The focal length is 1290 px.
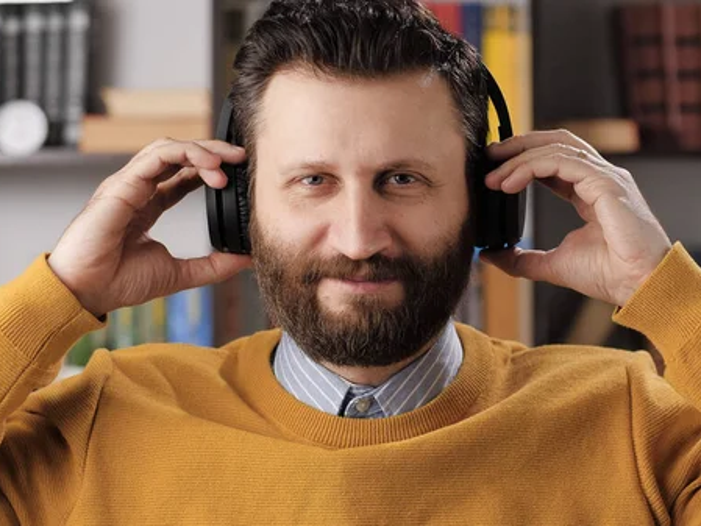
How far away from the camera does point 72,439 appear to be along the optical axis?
58.3 inches

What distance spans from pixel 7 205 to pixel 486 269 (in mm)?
1218

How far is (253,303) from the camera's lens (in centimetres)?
300

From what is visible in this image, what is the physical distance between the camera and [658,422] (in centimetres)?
148

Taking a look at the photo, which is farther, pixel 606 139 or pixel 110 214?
pixel 606 139

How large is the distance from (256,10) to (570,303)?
3.24ft

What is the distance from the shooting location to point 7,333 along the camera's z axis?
1401 millimetres

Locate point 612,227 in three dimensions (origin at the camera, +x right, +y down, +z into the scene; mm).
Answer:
(291, -40, 1422)

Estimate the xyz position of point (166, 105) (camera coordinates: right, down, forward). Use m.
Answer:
(-0.41, -0.35, 2.91)

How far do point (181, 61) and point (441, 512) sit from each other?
198 centimetres

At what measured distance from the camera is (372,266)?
55.6 inches

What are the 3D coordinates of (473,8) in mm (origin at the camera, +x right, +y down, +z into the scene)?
(280, -578, 2924)

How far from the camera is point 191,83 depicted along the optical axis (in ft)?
10.4

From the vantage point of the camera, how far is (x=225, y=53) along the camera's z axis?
2.92m

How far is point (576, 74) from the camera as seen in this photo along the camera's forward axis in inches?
125

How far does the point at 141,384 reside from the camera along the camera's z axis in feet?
5.11

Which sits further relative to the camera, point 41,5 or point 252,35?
point 41,5

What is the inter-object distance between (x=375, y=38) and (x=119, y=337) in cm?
172

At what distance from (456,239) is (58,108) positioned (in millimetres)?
1757

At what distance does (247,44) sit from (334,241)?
0.97 feet
